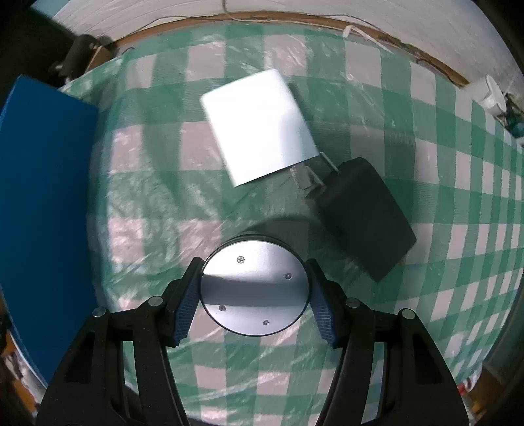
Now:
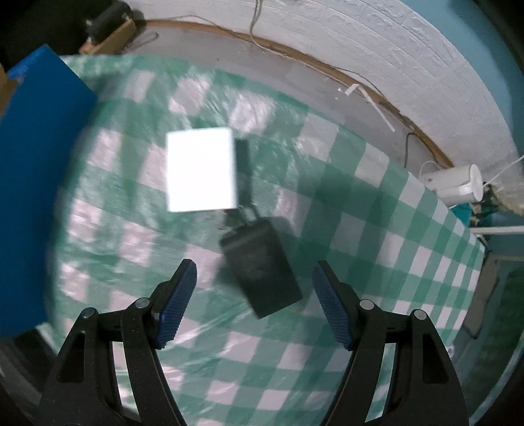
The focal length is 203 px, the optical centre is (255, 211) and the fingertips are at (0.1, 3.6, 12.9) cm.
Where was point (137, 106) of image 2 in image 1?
[147, 91]
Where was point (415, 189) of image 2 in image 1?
[465, 102]
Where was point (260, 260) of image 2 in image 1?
[366, 209]
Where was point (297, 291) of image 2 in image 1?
[412, 234]
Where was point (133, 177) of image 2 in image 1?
[171, 166]
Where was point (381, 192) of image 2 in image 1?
[439, 109]
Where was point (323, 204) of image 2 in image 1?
[395, 134]
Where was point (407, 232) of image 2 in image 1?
[471, 149]
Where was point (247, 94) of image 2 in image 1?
[273, 38]
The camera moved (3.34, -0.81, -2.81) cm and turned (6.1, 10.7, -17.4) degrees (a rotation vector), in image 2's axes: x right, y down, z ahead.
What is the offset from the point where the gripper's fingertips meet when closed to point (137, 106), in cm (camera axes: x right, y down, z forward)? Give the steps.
In image 1: (147, 91)
Lens distortion: too large to triangulate
Depth ≈ 14.8 cm
Right of the camera ≈ -11.1 cm
Down from the camera ≈ -9.8 cm
From the fingertips = (right, down, depth) − fingertips = (-11.1, -9.8, 14.8) − (0.1, 3.6, 12.9) = (-11.2, -13.4, 1.9) cm
Is that point where the fingertips would close? no
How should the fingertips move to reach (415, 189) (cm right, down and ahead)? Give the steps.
In image 1: (465, 102)
Lens distortion: too large to triangulate
Depth ≈ 15.8 cm
Right of the camera ≈ 16.4 cm
Down from the camera ≈ -2.2 cm
From the fingertips = (right, down, depth) − fingertips = (16.4, -2.2, 15.8) − (0.1, 3.6, 12.9) = (16.3, -5.8, 2.9) cm
Is that point where the fingertips would close? no
